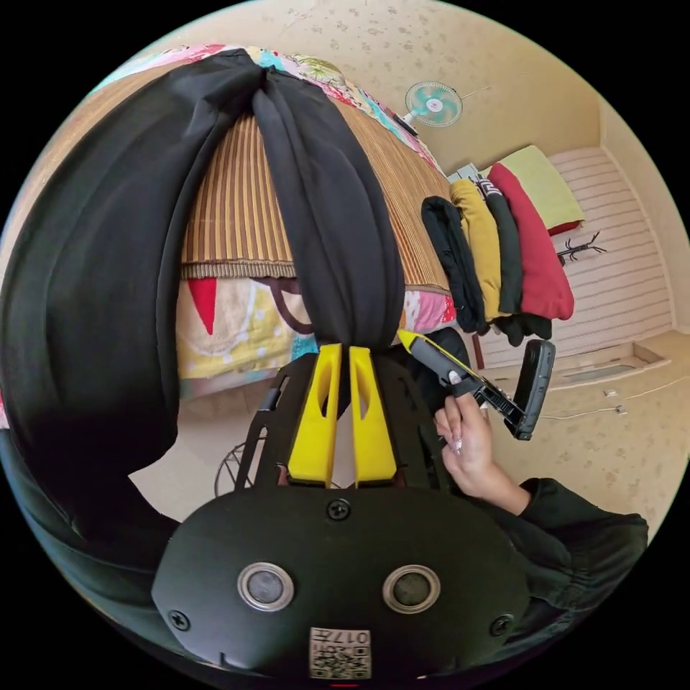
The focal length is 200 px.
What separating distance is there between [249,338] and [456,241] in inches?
19.94

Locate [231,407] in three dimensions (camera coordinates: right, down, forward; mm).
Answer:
(-471, 222, 723)

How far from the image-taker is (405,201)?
419 mm

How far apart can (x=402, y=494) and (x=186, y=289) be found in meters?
0.18

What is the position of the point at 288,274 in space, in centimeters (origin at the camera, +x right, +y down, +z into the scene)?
(-5.8, -7.4, 18.1)

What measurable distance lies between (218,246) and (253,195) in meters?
0.08

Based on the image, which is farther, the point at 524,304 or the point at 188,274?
the point at 524,304

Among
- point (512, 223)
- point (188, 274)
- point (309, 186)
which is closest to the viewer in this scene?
point (188, 274)

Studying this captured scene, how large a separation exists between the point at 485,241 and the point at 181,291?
560 mm

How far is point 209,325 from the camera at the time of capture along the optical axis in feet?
0.47

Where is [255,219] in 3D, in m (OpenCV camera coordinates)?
(-0.093, -0.132, 0.165)

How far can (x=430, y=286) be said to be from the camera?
0.38 meters

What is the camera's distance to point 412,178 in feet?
1.71

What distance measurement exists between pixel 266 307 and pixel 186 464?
819mm

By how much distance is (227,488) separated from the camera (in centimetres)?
62.6

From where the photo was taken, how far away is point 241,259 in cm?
15.2

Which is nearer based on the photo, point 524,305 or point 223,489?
point 524,305

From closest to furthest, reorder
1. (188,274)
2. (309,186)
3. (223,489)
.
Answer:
(188,274)
(309,186)
(223,489)

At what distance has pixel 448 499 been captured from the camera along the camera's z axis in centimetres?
4.6

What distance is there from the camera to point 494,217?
351mm

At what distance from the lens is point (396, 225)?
0.35 m

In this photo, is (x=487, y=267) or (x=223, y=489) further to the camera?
(x=223, y=489)

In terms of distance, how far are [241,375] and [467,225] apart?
551mm
